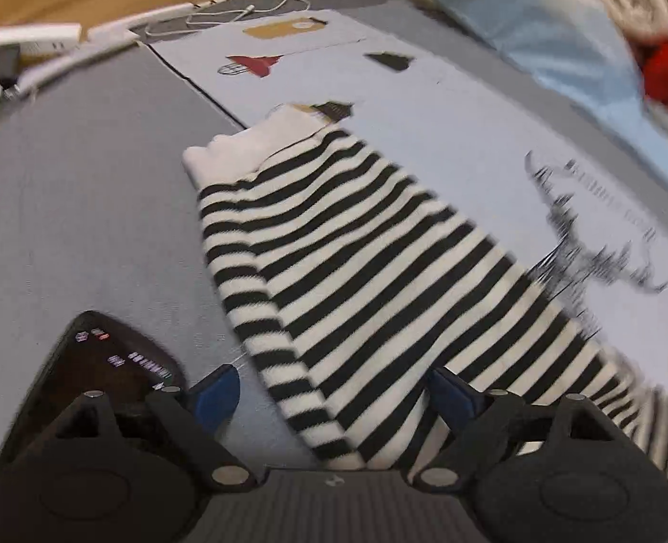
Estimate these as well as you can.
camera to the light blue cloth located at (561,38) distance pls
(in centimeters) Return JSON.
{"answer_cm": 40.3}

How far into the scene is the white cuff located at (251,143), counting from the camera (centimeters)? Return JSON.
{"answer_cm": 22.5}

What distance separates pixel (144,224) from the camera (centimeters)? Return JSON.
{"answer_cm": 18.4}

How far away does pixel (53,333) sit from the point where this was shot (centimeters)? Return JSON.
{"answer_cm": 14.1}

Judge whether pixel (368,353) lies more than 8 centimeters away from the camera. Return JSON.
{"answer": true}

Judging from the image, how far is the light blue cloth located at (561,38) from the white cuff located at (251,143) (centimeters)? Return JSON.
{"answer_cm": 55.9}

